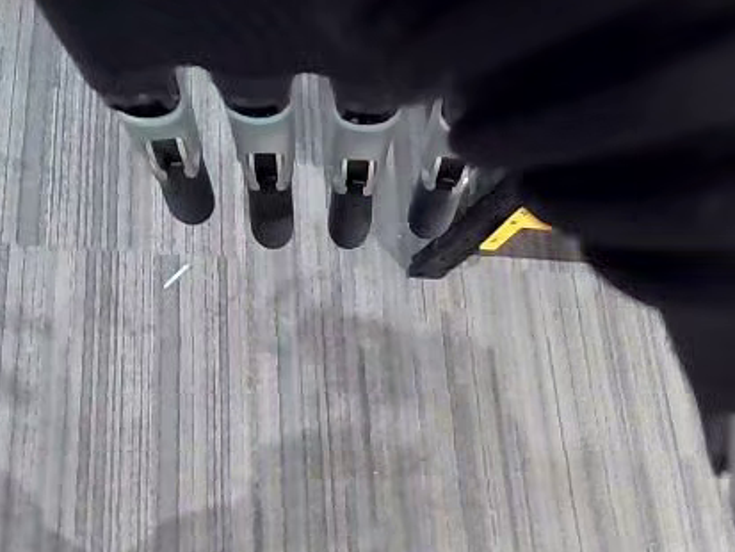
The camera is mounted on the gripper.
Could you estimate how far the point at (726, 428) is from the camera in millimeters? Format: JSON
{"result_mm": 76}
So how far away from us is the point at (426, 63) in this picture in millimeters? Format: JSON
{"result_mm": 70}
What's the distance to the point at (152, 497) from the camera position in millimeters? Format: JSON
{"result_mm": 538}
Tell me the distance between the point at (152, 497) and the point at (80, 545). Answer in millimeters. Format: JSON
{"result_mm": 79}
